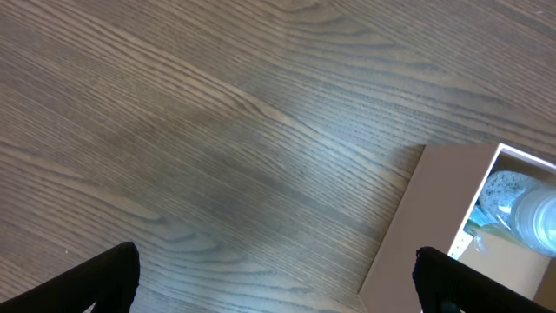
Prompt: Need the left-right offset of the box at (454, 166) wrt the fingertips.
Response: 15.5 cm to the right

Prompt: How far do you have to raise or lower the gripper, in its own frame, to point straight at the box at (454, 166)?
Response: 4.3 cm down

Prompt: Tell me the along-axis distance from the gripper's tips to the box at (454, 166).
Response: 14.8 cm

